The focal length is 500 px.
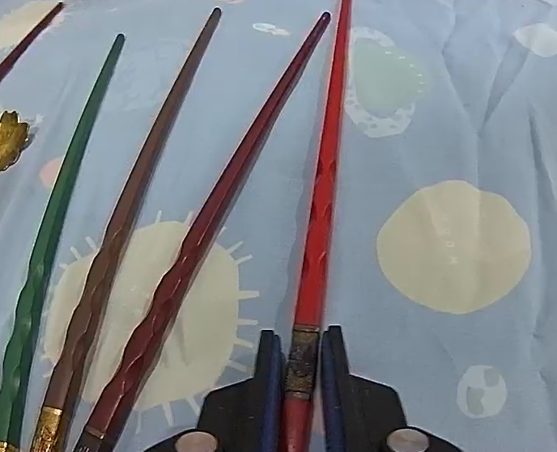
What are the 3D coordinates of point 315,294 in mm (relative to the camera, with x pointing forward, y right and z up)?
(138, 10, -19)

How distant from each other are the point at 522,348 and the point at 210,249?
0.312 feet

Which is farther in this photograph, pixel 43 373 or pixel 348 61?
pixel 348 61

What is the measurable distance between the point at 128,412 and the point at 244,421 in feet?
0.162

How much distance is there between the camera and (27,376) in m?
0.129

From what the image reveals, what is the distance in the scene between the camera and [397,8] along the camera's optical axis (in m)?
0.227

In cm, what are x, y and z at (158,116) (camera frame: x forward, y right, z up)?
(19.3, -4.8, 4.3)

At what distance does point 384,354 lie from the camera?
12.6 centimetres

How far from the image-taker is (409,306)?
133 mm

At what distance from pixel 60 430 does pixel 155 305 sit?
0.046 m

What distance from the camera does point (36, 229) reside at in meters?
0.167

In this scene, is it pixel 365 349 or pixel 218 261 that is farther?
pixel 218 261

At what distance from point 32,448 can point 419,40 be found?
8.45 inches

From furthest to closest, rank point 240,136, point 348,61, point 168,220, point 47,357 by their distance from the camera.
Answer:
point 348,61, point 240,136, point 168,220, point 47,357

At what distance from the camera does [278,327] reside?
134 millimetres

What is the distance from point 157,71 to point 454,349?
171 mm

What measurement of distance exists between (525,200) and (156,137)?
0.439 ft

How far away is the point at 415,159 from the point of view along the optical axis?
16.6 cm

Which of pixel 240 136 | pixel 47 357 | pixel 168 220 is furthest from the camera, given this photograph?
pixel 240 136

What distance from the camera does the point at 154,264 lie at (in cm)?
15.1

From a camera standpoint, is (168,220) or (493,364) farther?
(168,220)

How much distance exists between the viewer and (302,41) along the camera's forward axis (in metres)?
0.216

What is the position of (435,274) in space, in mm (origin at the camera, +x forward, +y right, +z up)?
(138, 44, -14)
